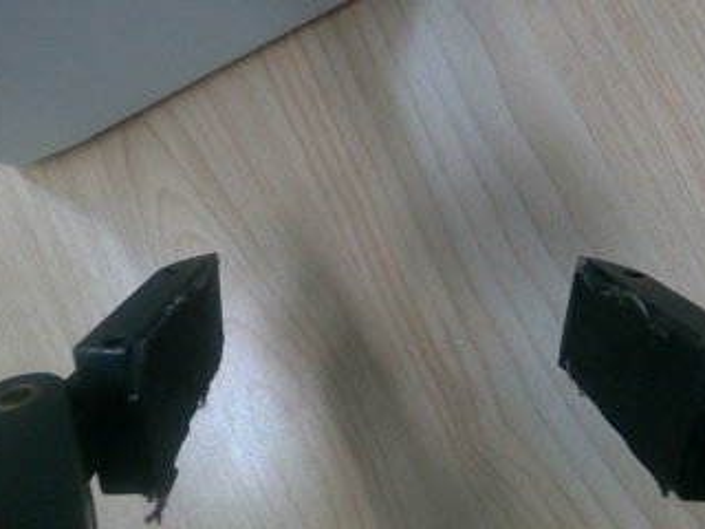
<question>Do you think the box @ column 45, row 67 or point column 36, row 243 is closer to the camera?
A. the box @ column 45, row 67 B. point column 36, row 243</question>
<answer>A.</answer>
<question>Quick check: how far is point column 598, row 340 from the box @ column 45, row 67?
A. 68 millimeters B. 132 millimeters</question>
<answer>B.</answer>
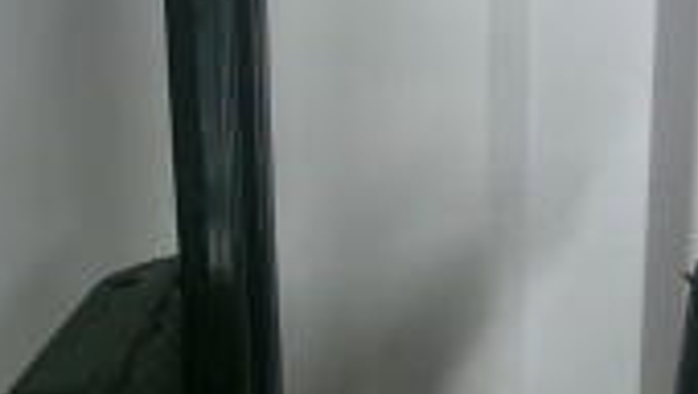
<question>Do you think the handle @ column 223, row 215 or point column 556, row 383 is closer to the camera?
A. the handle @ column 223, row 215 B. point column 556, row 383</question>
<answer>A.</answer>
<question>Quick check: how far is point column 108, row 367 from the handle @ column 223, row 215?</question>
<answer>19 millimeters</answer>
